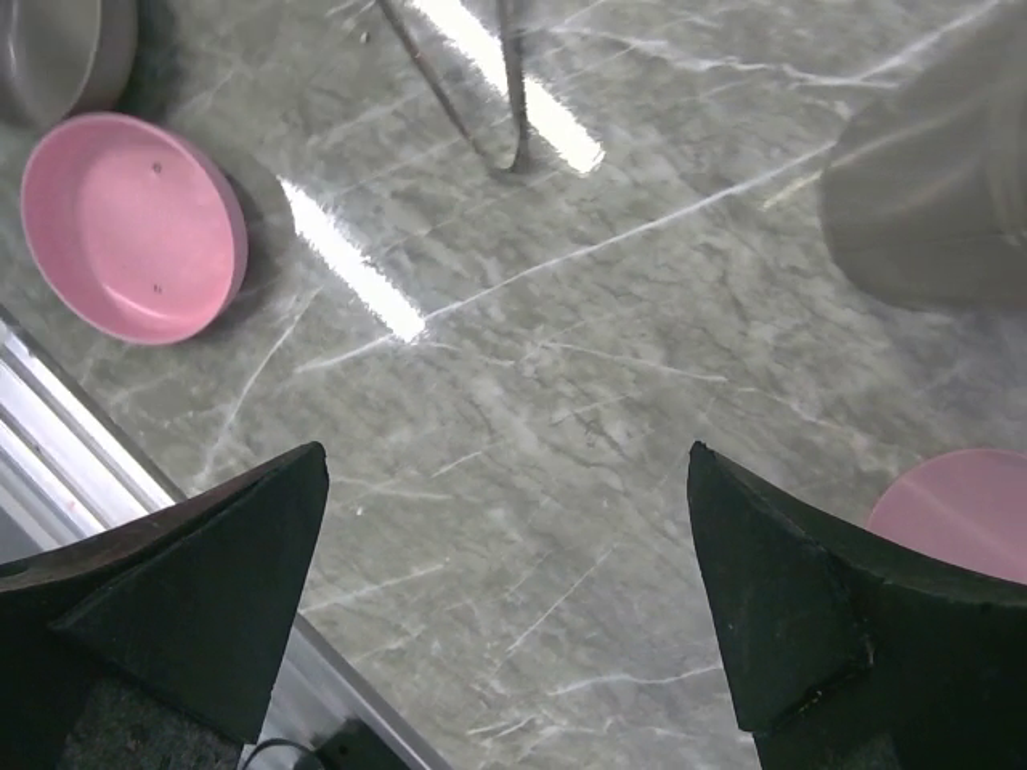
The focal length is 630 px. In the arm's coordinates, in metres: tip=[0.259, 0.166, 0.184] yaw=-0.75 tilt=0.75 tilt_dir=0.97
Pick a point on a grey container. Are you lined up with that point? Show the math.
Grey container: at (925, 177)
Spot straight below the gripper: (568, 372)
Error right in the image ≈ 0.119 m
Error up in the image ≈ 0.074 m
Image right, in the arm's axes = (cos(yaw), sin(yaw)) = (cos(-0.75), sin(-0.75)) = (0.732, -0.682)
Image up, in the arm's axes = (-sin(yaw), cos(yaw)) = (0.682, 0.732)
Move = error right × image right + error up × image up = 0.119 × (0.732, -0.682) + 0.074 × (0.682, 0.732) = (0.138, -0.027) m
Target = tip + move = (0.259, 0.166) + (0.138, -0.027) = (0.397, 0.139) m
Length of the move = √(0.138² + (-0.027)²) = 0.141 m
Lined up (within 0.02 m)? 0.141 ≥ 0.02, so no
